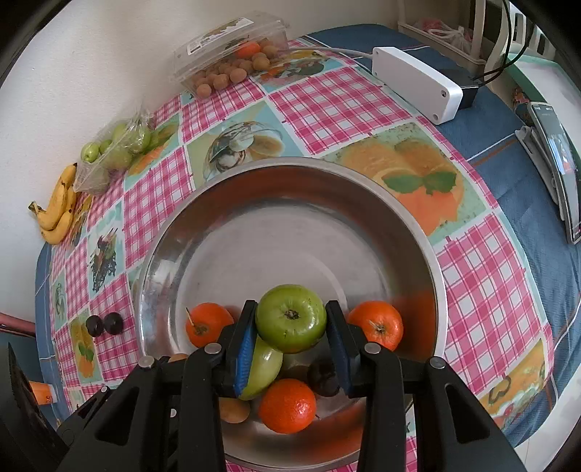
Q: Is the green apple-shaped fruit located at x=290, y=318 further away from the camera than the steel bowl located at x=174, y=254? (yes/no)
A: No
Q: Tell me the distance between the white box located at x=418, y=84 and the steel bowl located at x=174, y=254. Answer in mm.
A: 289 millimeters
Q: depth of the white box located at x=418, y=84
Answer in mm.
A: 150 millimeters
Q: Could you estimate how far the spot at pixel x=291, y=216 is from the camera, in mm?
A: 172 millimeters
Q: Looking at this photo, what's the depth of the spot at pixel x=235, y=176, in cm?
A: 16 centimeters
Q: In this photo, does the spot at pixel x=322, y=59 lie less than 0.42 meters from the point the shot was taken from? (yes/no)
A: Yes
